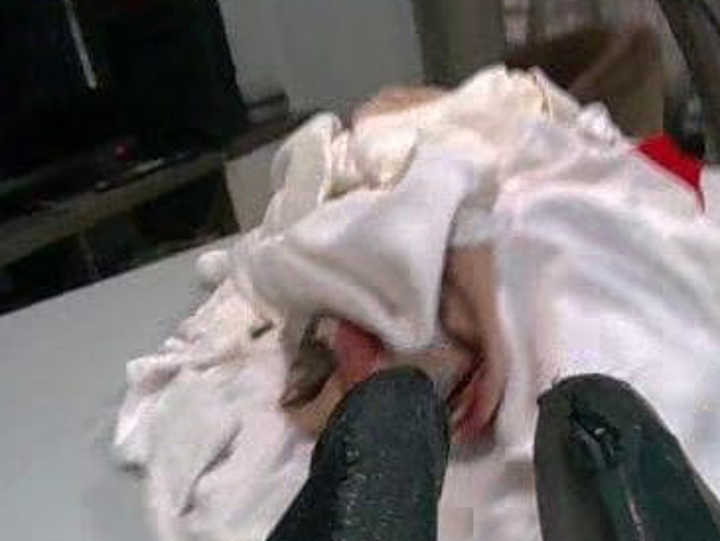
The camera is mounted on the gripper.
For the surface at 358,356 and the surface at 602,445, whose distance to the camera is larger?
the surface at 358,356
What's the spatial distance between the surface at 622,265 and the surface at 602,445 in meters?
0.247 m
Let me check the distance from the surface at 413,230 to the surface at 202,538. [meters]
0.159 m
Need depth of the surface at 162,498 from the camera. [meters]
0.359 m
What's the depth of the surface at 622,265 in this frame in meters?
0.307 m
Taking depth into account, what's the distance between the surface at 358,356 and the surface at 162,498 in meters?
0.124 m
